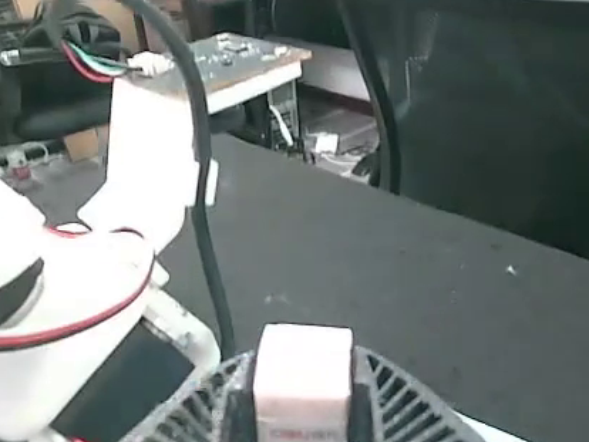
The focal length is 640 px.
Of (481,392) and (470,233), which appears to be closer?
(481,392)

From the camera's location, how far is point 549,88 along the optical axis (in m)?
0.615

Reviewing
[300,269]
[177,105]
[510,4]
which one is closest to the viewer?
[177,105]

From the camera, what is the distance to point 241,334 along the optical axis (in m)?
0.426

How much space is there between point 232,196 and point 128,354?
43.3 centimetres

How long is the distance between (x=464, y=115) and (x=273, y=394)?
0.623 metres

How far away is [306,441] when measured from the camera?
0.402 ft

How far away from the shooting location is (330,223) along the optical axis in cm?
53.4

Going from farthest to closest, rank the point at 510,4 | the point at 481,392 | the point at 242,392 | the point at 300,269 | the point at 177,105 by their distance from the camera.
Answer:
the point at 510,4
the point at 300,269
the point at 481,392
the point at 177,105
the point at 242,392

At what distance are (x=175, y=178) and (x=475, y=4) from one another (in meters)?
0.548

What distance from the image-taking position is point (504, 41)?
622 millimetres

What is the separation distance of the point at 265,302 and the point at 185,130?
1.021 feet

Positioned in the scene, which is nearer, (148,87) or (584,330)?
(148,87)

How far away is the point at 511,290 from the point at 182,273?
9.57 inches

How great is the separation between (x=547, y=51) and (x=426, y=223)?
0.717 feet

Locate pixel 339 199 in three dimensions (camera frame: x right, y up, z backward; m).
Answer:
(0.039, 0.019, -0.564)

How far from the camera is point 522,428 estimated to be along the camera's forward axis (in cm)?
34.1

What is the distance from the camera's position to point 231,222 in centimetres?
54.8

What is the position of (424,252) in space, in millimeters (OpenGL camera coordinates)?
(100, -24, -488)

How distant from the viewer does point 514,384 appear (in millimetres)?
368

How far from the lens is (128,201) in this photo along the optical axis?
161mm

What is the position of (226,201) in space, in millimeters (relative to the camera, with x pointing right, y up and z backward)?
(-60, 17, -579)
